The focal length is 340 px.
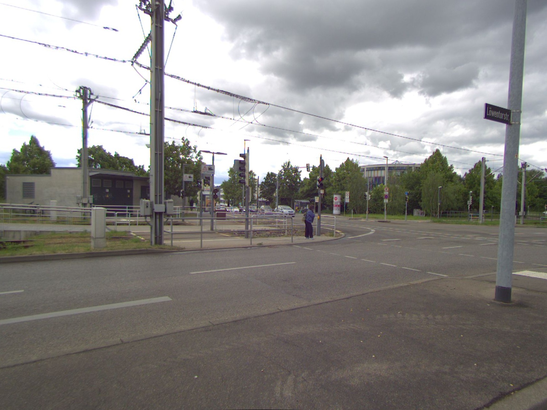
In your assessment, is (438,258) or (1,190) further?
(1,190)

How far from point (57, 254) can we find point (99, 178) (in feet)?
69.2

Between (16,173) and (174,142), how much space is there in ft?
43.6

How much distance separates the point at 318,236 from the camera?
15.3 metres

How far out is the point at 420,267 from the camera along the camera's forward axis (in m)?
8.45

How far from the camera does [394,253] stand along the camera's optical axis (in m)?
10.8

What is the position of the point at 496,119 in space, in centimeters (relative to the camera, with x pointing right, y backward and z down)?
(320, -495, -118)

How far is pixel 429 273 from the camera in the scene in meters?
7.60

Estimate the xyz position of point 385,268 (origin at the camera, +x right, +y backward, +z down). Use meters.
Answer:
(2.71, -8.22, 1.47)

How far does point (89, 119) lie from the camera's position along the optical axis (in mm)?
19569

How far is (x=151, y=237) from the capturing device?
1100 cm

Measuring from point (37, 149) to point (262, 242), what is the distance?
41072 mm

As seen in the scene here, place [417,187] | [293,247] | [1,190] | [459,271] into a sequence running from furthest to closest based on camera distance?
[417,187], [1,190], [293,247], [459,271]

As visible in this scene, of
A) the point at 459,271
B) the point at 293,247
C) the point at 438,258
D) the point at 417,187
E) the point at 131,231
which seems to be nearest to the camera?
the point at 459,271

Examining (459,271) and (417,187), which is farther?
(417,187)

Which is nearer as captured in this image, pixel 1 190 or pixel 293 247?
pixel 293 247

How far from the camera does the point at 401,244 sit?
43.4ft

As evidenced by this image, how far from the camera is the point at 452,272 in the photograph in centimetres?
777

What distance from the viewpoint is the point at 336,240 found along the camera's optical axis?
1414 cm

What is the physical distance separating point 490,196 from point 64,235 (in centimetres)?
7460

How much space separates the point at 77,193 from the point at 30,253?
2057cm

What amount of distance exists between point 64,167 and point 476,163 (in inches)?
2790

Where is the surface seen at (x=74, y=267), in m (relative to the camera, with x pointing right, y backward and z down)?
(-4.43, -7.35, 1.34)
